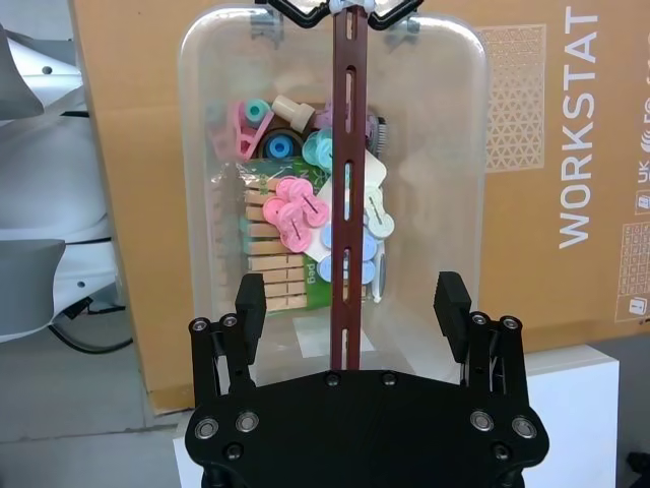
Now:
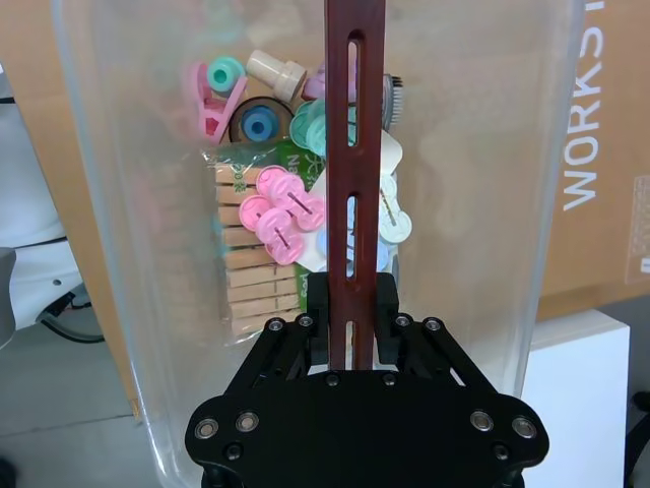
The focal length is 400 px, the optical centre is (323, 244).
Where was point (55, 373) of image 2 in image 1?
[54, 381]
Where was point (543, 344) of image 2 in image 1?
[538, 371]
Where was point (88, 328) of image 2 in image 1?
[96, 340]
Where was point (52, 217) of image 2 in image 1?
[94, 218]
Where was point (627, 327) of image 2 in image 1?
[616, 362]
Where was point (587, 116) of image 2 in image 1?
[581, 167]
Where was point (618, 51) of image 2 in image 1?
[606, 114]
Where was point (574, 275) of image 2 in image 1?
[568, 309]
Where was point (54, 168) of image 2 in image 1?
[116, 170]
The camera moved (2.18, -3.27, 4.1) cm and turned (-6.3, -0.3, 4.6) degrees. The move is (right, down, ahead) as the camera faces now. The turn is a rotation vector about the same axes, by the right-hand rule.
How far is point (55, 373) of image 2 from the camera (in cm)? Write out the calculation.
Same point in image 1: (54, 381)
Lens distortion: small
Corrected for the turn = (54, 381) rotated by (6.3, 0.3, -4.6) degrees = (76, 353)
Disparity in x = 76 - 55 = 21 px
Pixels from centre = 76 - 323 = -247 px
Depth = (focal length * move right - pixels from centre * move ahead) / disparity = (400 * 2.18 - (-247) * 4.1) / 21 = (872 - (-1012.7)) / 21 = 1884.7 / 21 = 89.7 cm
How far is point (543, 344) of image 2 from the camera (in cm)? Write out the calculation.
Same point in image 1: (538, 371)
Lens distortion: small
Corrected for the turn = (538, 371) rotated by (6.3, 0.3, -4.6) degrees = (543, 307)
Disparity in y = 307 - 344 = -37 px
Pixels from centre = 307 - 244 = 63 px
Depth = (focal length * move down - pixels from centre * move ahead) / disparity = (400 * (-3.27) - 63 * 4.1) / (-37) = (-1308 - 258.3) / (-37) = -1566.3 / (-37) = 42.3 cm
